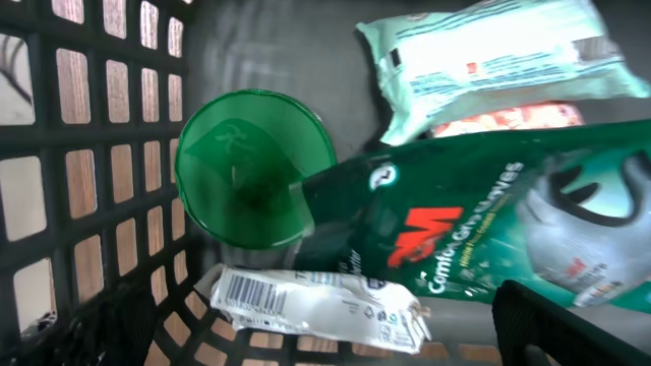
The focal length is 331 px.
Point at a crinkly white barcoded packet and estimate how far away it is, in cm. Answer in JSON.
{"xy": [317, 303], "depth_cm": 16.6}
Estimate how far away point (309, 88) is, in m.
0.201
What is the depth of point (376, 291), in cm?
17.6
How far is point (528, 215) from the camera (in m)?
0.189
